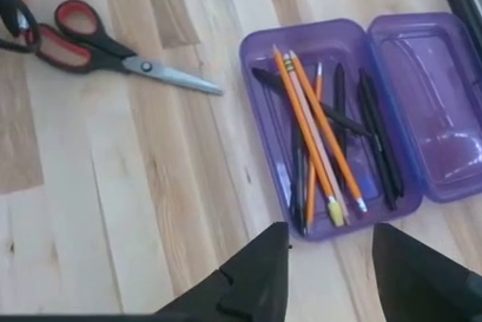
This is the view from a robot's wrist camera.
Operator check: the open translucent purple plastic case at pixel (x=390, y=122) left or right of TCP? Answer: Right
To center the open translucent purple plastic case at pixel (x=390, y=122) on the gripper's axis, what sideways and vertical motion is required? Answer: Right: 3.6 in and down: 1.4 in
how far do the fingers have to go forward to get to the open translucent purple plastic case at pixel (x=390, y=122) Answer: About 11.8 in
